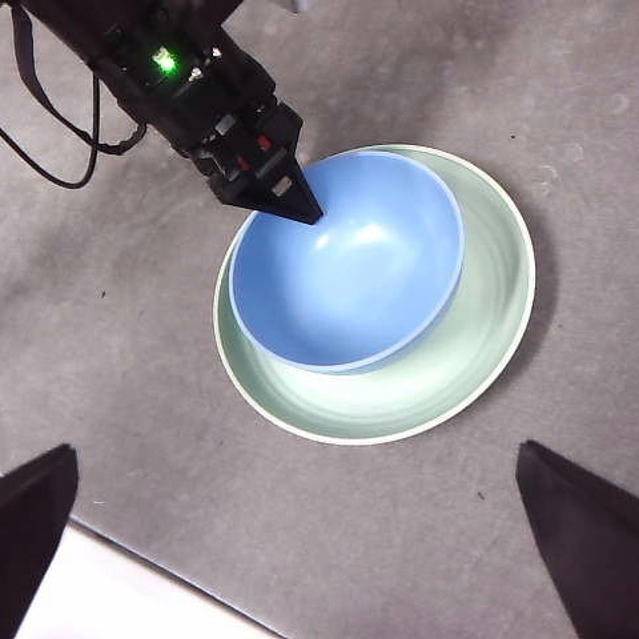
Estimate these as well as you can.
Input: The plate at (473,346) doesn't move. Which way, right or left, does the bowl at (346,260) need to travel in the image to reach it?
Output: Right.
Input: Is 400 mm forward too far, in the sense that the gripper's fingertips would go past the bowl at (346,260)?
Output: Yes.
